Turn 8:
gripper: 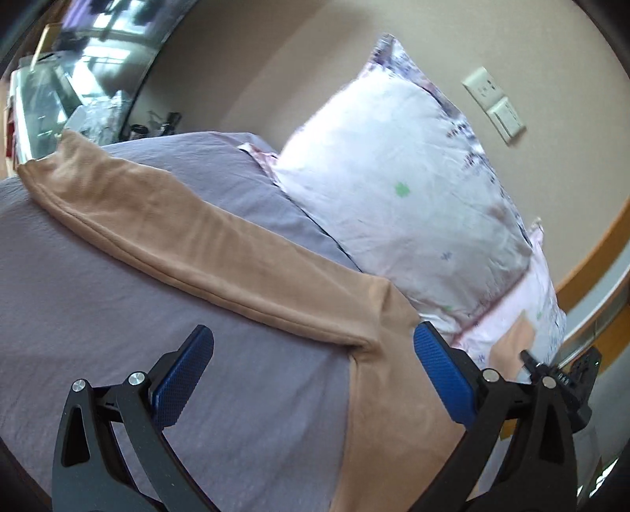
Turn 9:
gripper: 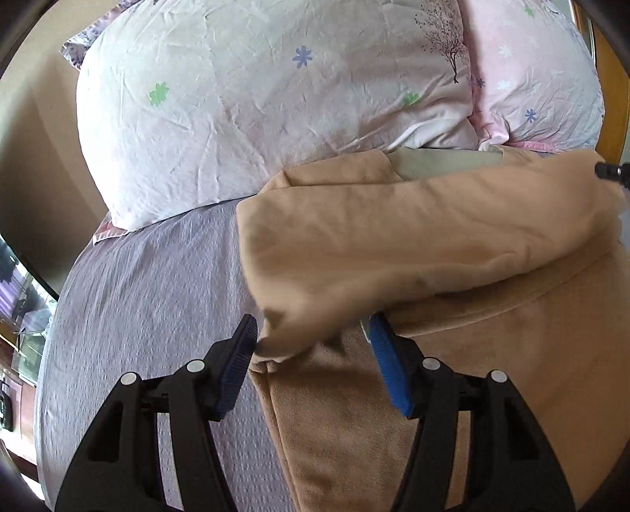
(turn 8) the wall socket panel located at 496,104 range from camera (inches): 14
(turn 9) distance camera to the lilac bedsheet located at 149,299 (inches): 7
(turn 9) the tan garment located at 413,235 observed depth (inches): 6
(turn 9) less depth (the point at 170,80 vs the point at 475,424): point at 475,424
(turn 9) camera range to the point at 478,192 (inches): 7
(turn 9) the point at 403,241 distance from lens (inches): 6
